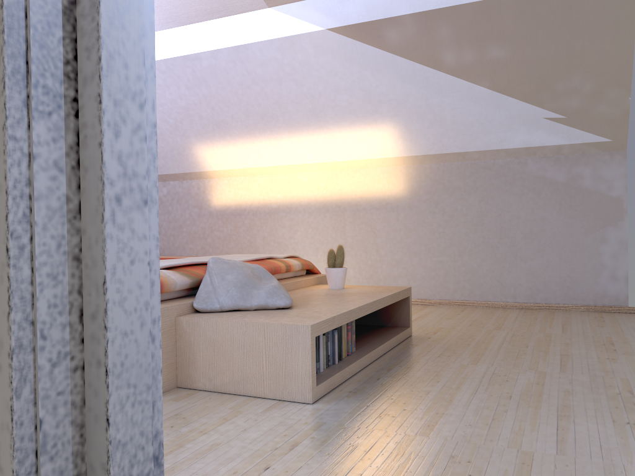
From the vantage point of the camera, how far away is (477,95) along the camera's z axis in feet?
13.8

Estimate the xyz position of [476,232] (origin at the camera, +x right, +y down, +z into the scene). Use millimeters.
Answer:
(1345, -45, 4649)

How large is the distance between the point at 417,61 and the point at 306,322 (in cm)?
273

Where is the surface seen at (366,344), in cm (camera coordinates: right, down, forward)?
(26, 57, 292)

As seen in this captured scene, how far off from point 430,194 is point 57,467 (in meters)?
4.45

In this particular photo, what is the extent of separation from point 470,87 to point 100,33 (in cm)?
396

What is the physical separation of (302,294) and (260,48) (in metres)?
2.32

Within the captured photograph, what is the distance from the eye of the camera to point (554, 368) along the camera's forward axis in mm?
2588

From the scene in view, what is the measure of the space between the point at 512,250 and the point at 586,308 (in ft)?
2.32

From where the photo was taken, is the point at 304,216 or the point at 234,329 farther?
the point at 304,216

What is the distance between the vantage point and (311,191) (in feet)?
17.3

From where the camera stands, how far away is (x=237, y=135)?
5.22 metres

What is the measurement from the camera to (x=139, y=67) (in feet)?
2.15

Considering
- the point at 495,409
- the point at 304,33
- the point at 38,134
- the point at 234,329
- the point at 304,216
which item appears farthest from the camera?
the point at 304,216

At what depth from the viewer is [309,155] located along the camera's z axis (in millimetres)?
5133

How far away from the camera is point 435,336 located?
11.2 feet

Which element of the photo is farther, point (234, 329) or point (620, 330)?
point (620, 330)

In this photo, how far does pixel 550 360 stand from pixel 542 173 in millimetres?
2130

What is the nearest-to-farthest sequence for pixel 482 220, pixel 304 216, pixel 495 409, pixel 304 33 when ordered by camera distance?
pixel 495 409, pixel 304 33, pixel 482 220, pixel 304 216

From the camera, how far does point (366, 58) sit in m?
4.27

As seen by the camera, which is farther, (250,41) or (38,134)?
(250,41)

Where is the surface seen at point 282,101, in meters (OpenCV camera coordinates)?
(-0.31, -1.19, 4.79)

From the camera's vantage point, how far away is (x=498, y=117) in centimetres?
430
